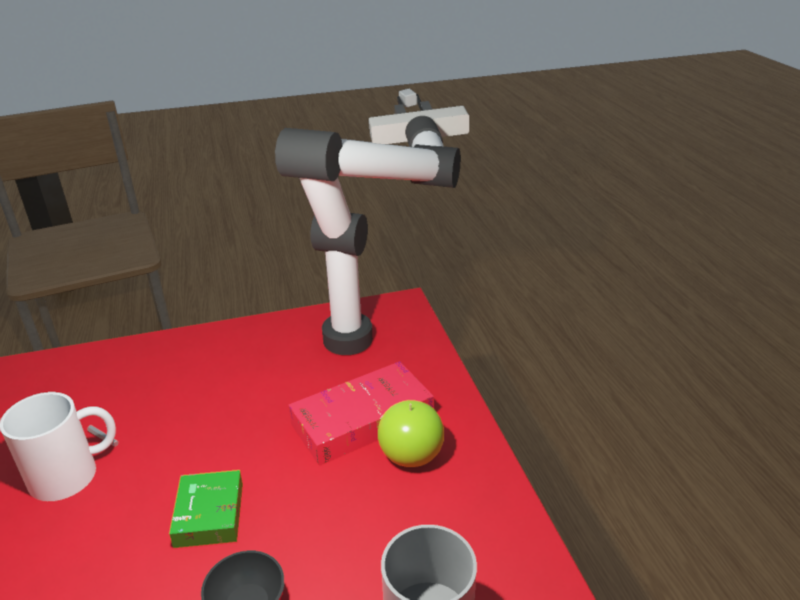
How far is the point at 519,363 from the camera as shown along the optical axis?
2.47 m

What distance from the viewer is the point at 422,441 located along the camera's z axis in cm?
85.9

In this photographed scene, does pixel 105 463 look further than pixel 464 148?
No

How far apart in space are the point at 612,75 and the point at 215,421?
5030mm

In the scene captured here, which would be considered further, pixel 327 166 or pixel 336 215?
pixel 336 215

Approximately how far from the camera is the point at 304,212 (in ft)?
11.44

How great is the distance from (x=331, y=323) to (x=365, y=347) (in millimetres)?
66

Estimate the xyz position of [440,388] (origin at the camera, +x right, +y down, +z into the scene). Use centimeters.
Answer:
(5.9, 12.8, 102.8)

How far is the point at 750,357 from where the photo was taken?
2476 millimetres

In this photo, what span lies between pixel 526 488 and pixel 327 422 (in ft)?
0.86

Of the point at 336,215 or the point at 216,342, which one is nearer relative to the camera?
the point at 336,215

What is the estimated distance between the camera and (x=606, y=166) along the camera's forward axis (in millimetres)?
3883

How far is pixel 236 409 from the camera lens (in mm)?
999

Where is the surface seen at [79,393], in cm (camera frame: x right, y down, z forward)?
(-46.6, 13.6, 103.4)

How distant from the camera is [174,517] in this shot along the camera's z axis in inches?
31.89

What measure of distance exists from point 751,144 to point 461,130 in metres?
3.56

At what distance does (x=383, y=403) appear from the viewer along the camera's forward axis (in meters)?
0.95

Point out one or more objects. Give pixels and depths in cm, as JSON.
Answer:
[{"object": "mug", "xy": [54, 451], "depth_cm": 83.3}]
